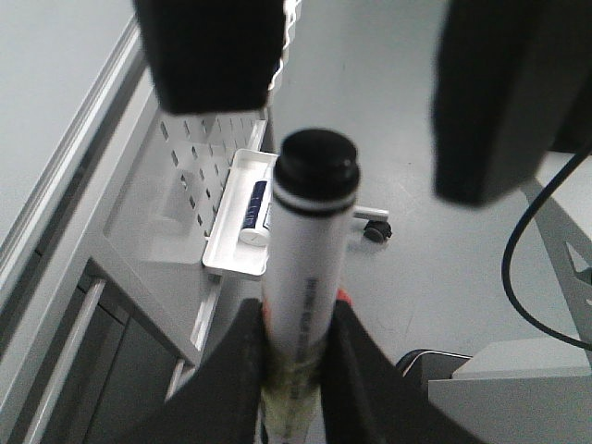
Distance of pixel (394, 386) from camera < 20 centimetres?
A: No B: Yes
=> B
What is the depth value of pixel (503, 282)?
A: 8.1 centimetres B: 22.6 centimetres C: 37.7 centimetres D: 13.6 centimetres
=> C
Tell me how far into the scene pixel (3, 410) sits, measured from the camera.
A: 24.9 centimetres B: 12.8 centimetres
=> A
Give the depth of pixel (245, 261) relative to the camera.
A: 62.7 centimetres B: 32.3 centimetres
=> A
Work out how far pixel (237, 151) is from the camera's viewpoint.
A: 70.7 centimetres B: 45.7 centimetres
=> A
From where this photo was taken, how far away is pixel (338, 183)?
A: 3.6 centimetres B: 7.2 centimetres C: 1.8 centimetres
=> B
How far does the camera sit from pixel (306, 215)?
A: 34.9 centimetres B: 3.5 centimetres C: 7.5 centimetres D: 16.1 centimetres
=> C
